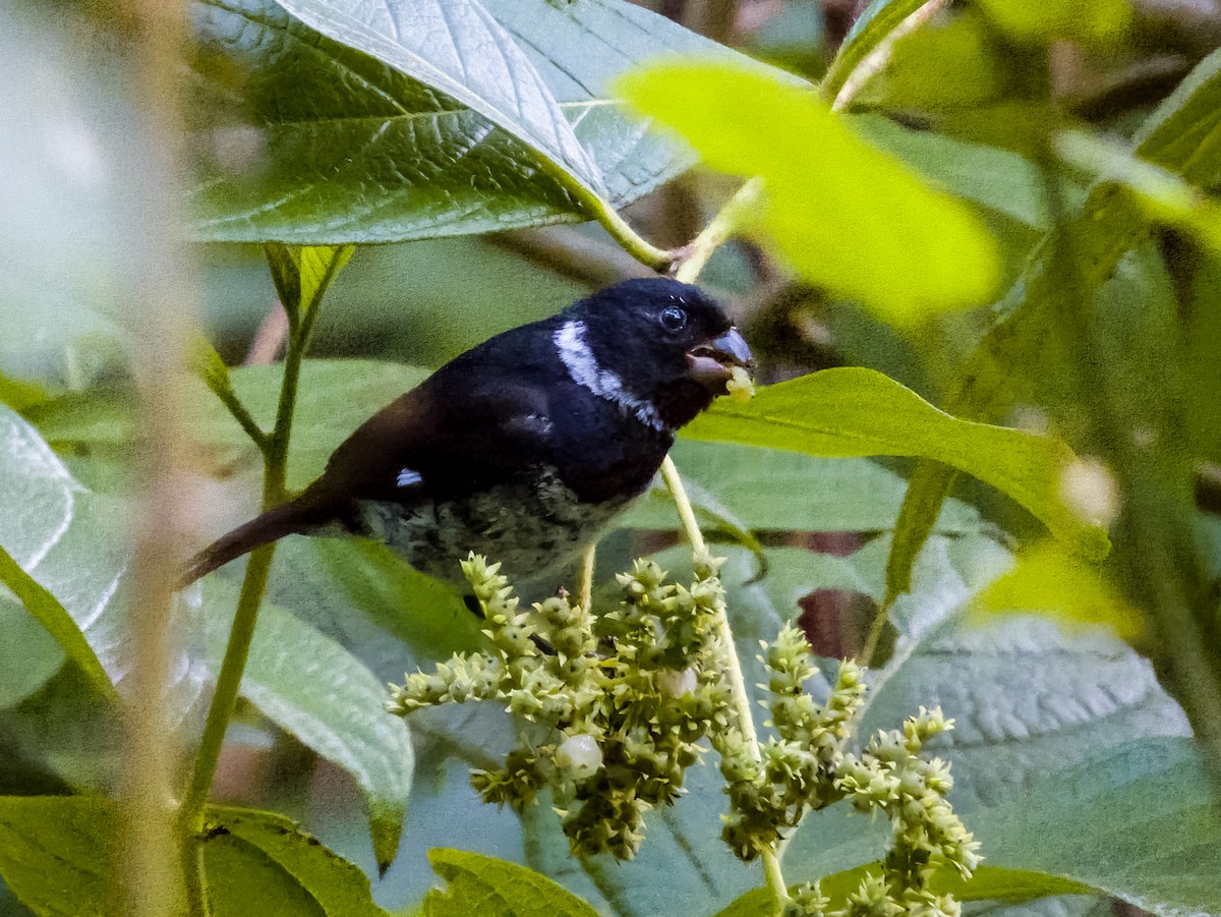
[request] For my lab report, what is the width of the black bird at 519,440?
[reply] 43 millimetres
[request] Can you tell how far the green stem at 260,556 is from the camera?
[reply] 258 millimetres
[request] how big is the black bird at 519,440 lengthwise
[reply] 113 millimetres
